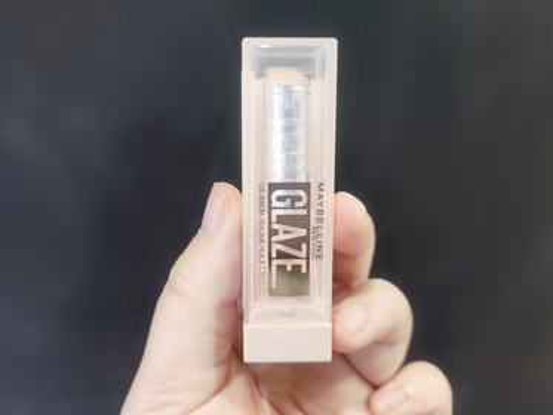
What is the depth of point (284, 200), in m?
0.092
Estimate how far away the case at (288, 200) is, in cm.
10.3
